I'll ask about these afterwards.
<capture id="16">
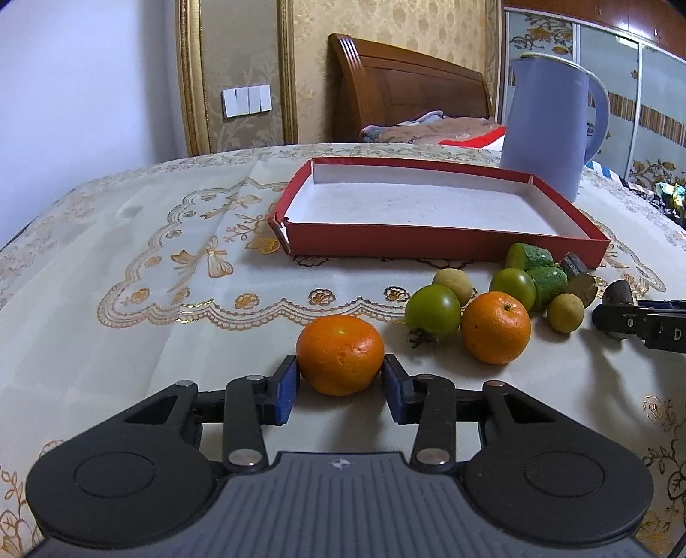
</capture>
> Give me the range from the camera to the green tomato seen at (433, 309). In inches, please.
around 6.9 inches
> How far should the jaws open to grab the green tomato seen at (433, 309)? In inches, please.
around 1.3 inches
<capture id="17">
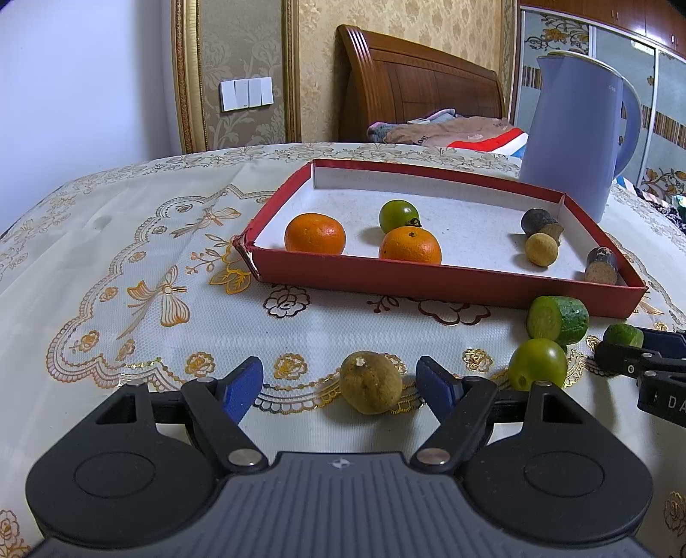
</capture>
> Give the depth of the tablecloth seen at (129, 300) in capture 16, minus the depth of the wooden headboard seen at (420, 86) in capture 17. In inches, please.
-41.0 inches
